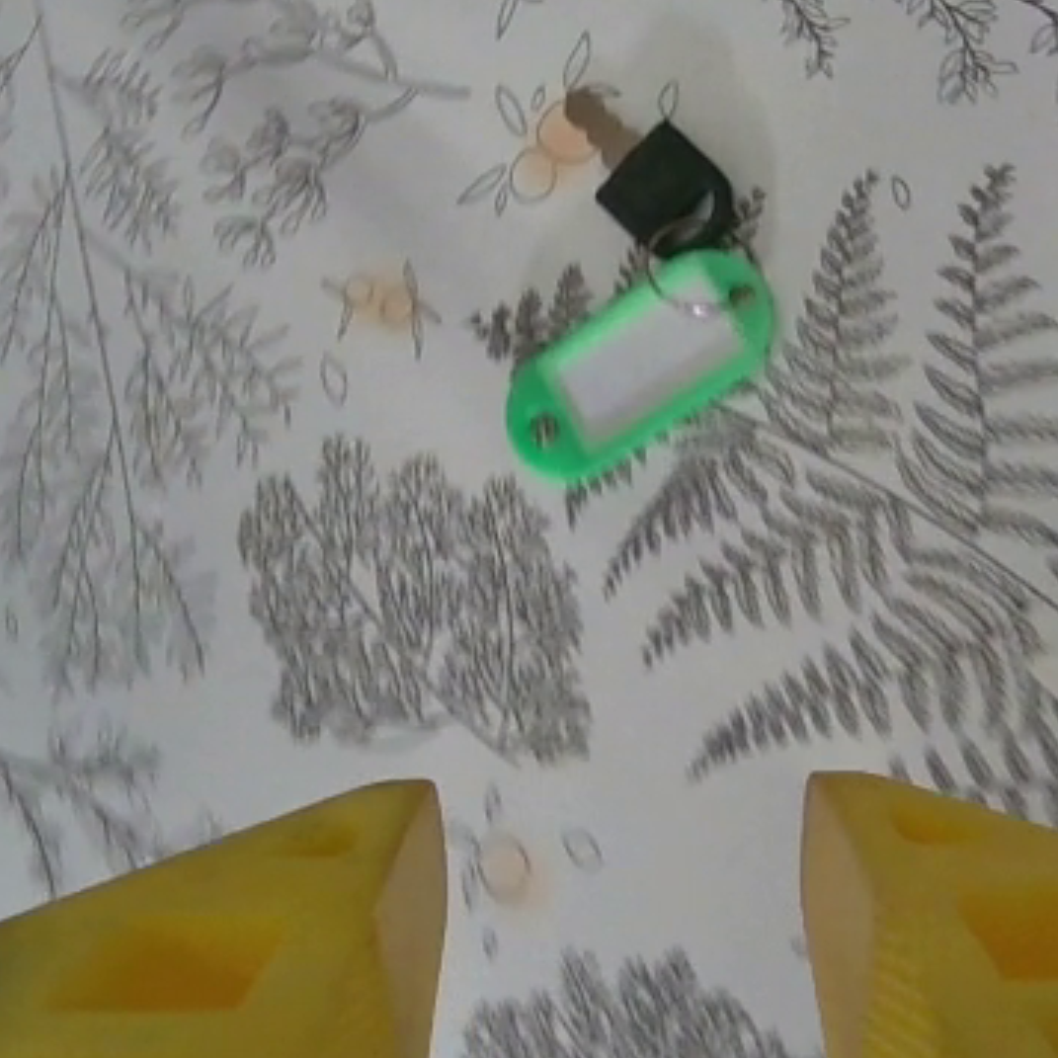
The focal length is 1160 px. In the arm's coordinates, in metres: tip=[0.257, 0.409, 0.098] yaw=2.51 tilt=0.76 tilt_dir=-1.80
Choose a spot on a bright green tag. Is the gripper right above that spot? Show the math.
Bright green tag: at (641, 371)
Spot straight below the gripper: (816, 764)
Offset right in the picture ~ -0.022 m
Offset up in the picture ~ 0.059 m
Picture right, in the arm's axes = (cos(yaw), sin(yaw)) = (cos(2.51), sin(2.51)) = (-0.807, 0.590)
Picture up, in the arm's axes = (-sin(yaw), cos(yaw)) = (-0.590, -0.807)
Move = offset right * picture right + offset up * picture up = -0.022 * (-0.807, 0.590) + 0.059 * (-0.590, -0.807) = (-0.017, -0.061) m
New position = tip + move = (0.257, 0.409) + (-0.017, -0.061) = (0.240, 0.348) m
Distance to move = sqrt((-0.017)**2 + (-0.061)**2) = 0.063 m
Lined up (within 0.02 m)? 0.063 >= 0.02, so no
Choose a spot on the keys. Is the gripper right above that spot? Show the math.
Keys: at (656, 173)
Spot straight below the gripper: (816, 764)
Offset right in the picture ~ -0.019 m
Offset up in the picture ~ 0.092 m
Picture right, in the arm's axes = (cos(yaw), sin(yaw)) = (cos(2.51), sin(2.51)) = (-0.807, 0.590)
Picture up, in the arm's axes = (-sin(yaw), cos(yaw)) = (-0.590, -0.807)
Move = offset right * picture right + offset up * picture up = -0.019 * (-0.807, 0.590) + 0.092 * (-0.590, -0.807) = (-0.039, -0.085) m
New position = tip + move = (0.257, 0.409) + (-0.039, -0.085) = (0.218, 0.324) m
Distance to move = sqrt((-0.039)**2 + (-0.085)**2) = 0.094 m
Lined up (within 0.02 m)? 0.094 >= 0.02, so no
